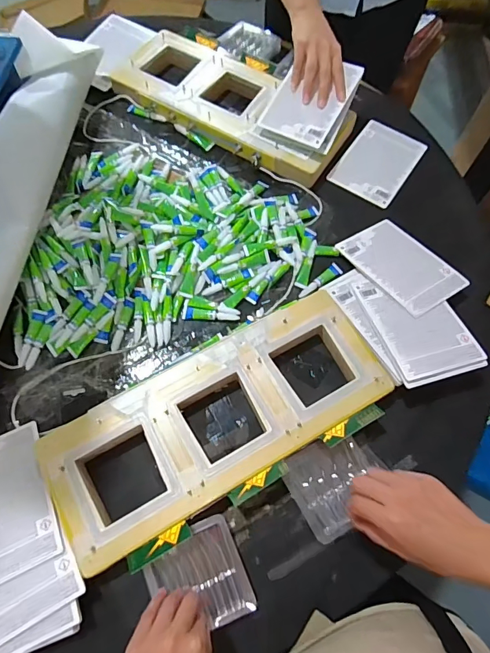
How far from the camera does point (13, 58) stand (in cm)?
62.6

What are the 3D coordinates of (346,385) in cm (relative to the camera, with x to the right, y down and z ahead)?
(13.4, 7.8, 54.8)

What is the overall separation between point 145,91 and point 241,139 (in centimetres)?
20.1

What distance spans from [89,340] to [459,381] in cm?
51.9

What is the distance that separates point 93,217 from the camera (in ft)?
2.055

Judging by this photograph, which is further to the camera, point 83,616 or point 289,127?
point 289,127

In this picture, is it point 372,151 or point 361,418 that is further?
point 372,151

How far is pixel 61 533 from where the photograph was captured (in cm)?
46.8

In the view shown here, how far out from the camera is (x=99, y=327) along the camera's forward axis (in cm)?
58.3

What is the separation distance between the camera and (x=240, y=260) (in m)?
0.627

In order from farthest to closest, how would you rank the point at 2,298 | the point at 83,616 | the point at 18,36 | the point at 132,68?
the point at 132,68
the point at 18,36
the point at 2,298
the point at 83,616

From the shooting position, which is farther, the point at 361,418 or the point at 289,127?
the point at 289,127

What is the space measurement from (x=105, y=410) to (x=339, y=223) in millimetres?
455

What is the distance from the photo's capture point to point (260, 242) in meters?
0.646

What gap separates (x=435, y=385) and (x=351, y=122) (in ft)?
1.539

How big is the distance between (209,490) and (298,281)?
0.322 metres

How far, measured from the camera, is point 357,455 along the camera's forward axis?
1.704 feet

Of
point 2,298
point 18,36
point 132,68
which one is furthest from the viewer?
point 132,68

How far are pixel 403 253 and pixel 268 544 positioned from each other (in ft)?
1.504

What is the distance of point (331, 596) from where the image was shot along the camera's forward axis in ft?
1.575

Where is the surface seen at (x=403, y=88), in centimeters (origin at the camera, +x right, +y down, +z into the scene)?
(42.1, -63.2, 110.4)

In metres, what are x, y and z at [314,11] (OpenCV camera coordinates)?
(0.112, -0.509, 0.673)

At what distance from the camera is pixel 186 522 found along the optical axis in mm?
473
